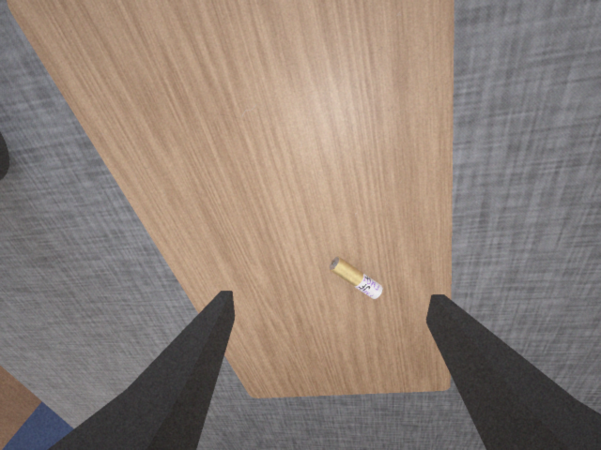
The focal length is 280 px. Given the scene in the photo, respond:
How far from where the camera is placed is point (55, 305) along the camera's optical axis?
325 millimetres

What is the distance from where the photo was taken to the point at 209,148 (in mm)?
207

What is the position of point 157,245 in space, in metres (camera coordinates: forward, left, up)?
(0.260, 0.131, -0.019)

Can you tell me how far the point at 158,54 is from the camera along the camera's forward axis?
178 mm

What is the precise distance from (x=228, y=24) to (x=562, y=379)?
0.456 meters

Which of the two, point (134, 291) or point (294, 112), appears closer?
point (294, 112)

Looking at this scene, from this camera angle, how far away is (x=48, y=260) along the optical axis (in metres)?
0.287

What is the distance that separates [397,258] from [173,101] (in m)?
0.209

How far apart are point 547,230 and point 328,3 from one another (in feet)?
0.735

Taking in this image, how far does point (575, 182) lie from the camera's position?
197 mm

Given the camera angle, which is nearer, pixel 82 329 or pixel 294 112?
pixel 294 112

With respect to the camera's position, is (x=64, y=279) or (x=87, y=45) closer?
(x=87, y=45)

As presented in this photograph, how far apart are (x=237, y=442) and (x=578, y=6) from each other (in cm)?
63.0

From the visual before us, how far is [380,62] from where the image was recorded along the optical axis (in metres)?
0.169

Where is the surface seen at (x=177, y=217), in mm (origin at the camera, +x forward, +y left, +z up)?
(241, 105, 7)

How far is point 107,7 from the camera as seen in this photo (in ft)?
0.550

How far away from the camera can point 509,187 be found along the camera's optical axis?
0.203 m
